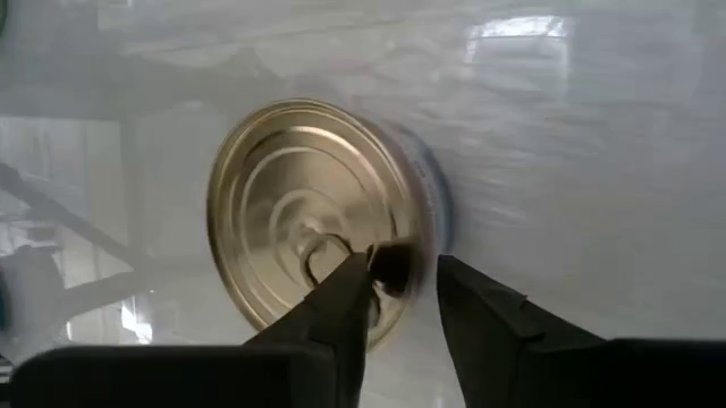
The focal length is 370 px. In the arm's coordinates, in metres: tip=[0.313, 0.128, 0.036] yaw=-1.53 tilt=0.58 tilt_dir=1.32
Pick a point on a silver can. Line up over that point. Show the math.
Silver can: at (315, 175)
Where the gripper would land: (404, 266)
Error right in the image ≈ -0.030 m
Error up in the image ≈ 0.026 m
Image right, in the arm's axes = (cos(yaw), sin(yaw)) = (cos(-1.53), sin(-1.53)) = (0.041, -0.999)
Image up, in the arm's axes = (-sin(yaw), cos(yaw)) = (0.999, 0.041)
Move = error right * image right + error up * image up = -0.030 * (0.041, -0.999) + 0.026 * (0.999, 0.041) = (0.025, 0.031) m
Target = tip + move = (0.313, 0.128) + (0.025, 0.031) = (0.338, 0.159) m
Distance to move = sqrt(0.025^2 + 0.031^2) = 0.040 m
Lined up already (within 0.02 m)? 0.040 >= 0.02, so no
